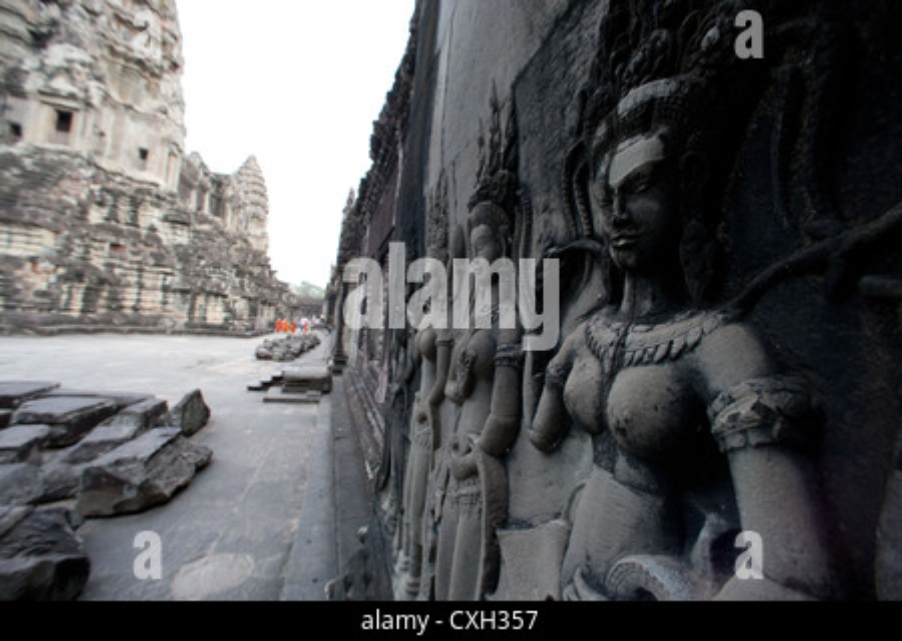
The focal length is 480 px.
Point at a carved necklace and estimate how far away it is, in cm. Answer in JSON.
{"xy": [648, 339], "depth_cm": 55.4}
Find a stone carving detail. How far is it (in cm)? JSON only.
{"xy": [484, 391], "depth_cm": 92.5}
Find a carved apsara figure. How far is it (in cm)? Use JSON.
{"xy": [425, 417], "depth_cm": 119.0}
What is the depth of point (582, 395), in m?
0.613
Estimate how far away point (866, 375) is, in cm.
43.5
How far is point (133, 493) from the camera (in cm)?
150.5
